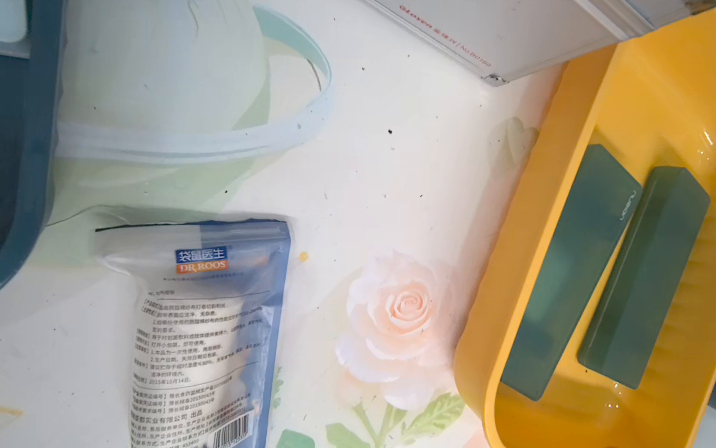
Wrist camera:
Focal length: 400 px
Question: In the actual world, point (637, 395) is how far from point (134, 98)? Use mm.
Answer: Roughly 474 mm.

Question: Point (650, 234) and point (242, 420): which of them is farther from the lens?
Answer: That's point (650, 234).

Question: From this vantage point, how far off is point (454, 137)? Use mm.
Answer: The camera is 299 mm from point (454, 137).

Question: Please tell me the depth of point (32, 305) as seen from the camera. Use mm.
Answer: Roughly 231 mm.

